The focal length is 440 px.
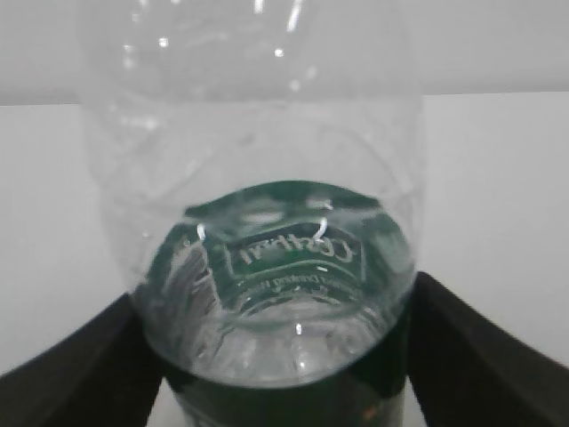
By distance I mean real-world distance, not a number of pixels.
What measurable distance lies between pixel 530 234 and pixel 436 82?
0.607ft

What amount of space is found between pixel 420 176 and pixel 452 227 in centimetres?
4.7

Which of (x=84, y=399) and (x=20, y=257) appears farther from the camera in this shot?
(x=20, y=257)

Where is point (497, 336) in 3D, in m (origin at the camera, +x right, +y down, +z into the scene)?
(0.040, 0.027, 0.084)

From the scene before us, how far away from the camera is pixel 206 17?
0.35m

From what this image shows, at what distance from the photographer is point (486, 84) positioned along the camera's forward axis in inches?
13.90

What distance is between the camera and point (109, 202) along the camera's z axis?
264 millimetres

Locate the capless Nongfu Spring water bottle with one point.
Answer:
[267,178]

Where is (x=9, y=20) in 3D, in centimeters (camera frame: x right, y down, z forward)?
(-23.1, -14.8, 36.6)

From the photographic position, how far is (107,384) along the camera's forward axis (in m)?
0.08

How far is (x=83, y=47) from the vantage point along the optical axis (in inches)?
14.76

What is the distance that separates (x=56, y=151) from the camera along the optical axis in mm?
318

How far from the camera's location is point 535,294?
0.18 m

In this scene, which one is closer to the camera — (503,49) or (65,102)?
(503,49)

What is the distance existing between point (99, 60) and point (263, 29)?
148 millimetres

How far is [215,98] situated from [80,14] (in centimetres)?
12.4

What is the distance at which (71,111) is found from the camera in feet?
1.23
